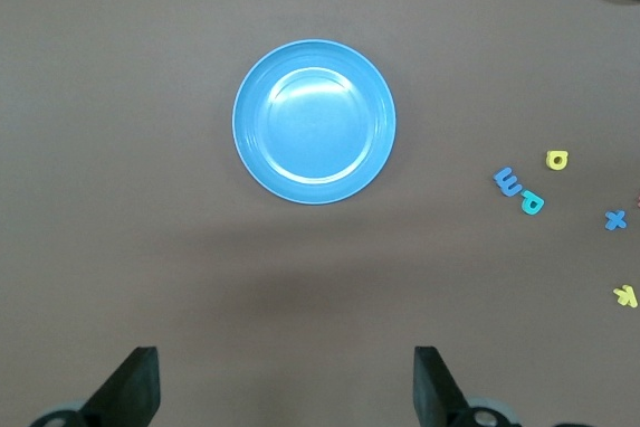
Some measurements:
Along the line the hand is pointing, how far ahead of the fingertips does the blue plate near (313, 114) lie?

38.7 centimetres

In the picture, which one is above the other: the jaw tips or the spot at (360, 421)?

the jaw tips

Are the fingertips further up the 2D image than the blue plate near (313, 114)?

no

